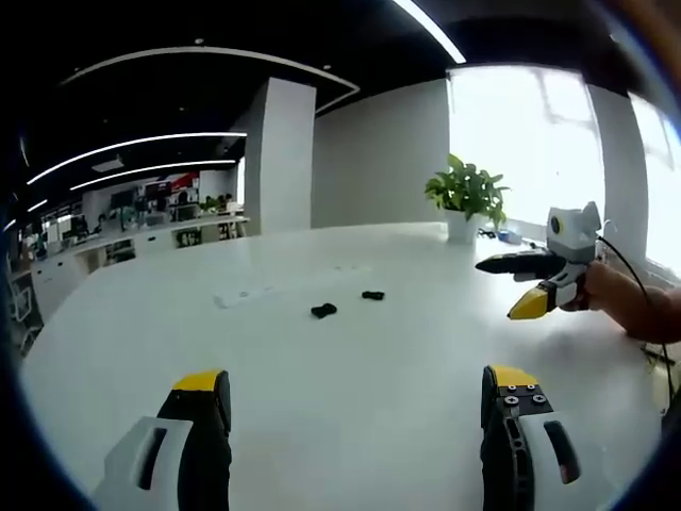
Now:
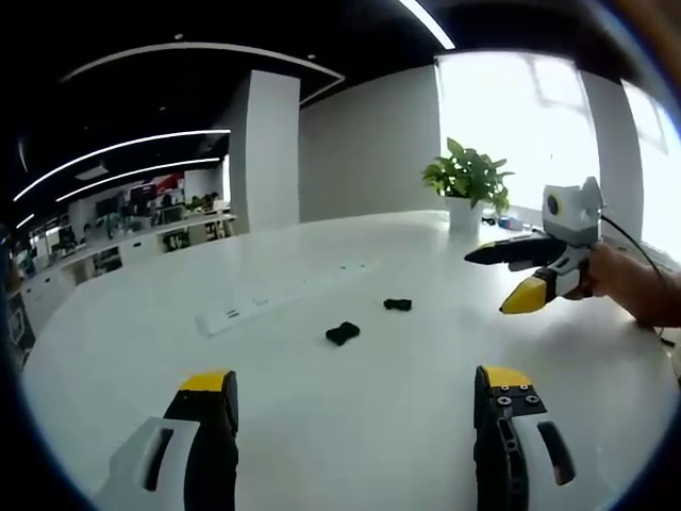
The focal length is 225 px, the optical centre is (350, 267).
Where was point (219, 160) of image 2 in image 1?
[235, 162]
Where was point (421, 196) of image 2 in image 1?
[426, 208]
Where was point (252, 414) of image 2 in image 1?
[250, 358]
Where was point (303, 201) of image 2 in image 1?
[315, 207]
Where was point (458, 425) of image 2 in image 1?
[397, 381]
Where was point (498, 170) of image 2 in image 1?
[495, 185]
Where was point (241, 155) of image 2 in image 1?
[256, 159]
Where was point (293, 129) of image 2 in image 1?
[307, 137]
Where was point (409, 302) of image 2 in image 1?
[384, 296]
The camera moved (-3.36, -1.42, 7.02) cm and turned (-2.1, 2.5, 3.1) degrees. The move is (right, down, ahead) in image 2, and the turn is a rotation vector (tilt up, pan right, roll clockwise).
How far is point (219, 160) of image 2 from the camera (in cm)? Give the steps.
In image 1: (235, 162)
Lens distortion: too large to triangulate
Depth ≈ 464.5 cm
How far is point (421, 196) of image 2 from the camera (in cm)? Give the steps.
In image 1: (426, 208)
Lens distortion: small
Corrected for the turn = (426, 208) rotated by (2.1, -2.5, -3.1) degrees = (412, 196)
Disparity in x = 412 - 421 = -9 px, too small to triangulate
Depth ≈ 226.4 cm
